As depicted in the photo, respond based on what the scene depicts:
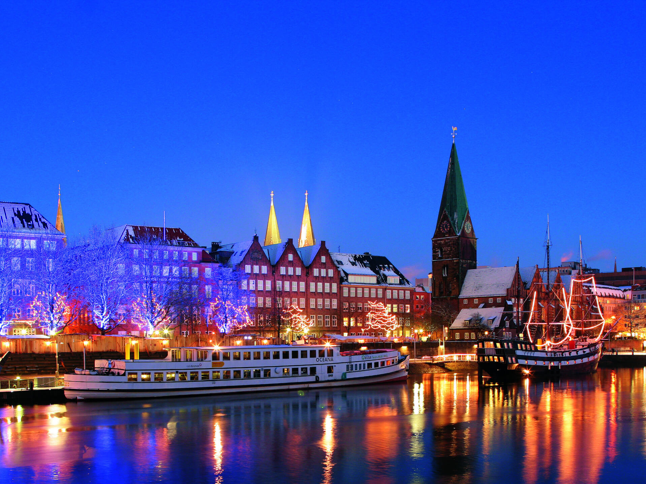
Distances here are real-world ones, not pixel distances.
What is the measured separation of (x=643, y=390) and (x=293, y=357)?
102ft

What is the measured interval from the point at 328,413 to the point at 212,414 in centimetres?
738

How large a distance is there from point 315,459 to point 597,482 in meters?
12.0

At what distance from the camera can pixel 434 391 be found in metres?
71.5

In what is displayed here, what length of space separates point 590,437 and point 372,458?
13.5m

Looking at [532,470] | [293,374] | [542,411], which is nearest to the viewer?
[532,470]

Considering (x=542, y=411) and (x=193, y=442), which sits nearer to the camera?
(x=193, y=442)

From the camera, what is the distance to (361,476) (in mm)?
34441

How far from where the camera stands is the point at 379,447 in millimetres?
41131

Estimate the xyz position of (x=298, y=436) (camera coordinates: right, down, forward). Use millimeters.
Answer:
(-1298, 10216, 44776)

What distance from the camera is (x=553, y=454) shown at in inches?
1544

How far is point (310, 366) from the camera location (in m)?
71.1

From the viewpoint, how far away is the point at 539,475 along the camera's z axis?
114 ft

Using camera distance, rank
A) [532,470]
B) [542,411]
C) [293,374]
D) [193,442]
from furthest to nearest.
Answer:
[293,374], [542,411], [193,442], [532,470]

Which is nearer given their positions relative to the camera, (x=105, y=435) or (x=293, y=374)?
(x=105, y=435)

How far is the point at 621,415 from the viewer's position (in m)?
54.1

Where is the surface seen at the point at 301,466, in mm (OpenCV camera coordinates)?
(-919, 9651, 36715)

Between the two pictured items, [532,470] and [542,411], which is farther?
[542,411]

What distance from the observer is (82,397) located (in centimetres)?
5967

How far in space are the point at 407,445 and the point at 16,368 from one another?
3861 centimetres

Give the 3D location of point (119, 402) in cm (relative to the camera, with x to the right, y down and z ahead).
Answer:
(-1431, 1135, 6012)

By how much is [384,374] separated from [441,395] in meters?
11.0

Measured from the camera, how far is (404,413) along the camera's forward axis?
2151 inches
